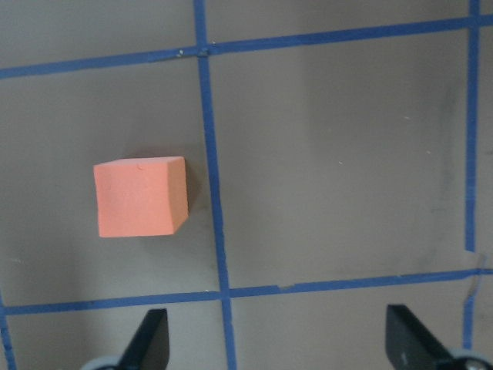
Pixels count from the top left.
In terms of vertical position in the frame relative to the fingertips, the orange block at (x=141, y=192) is further up.
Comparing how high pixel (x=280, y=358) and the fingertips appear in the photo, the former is lower.
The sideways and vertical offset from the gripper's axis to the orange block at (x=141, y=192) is 9.9 cm left and 3.9 cm up.
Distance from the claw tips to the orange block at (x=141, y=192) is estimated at 16.9 cm.
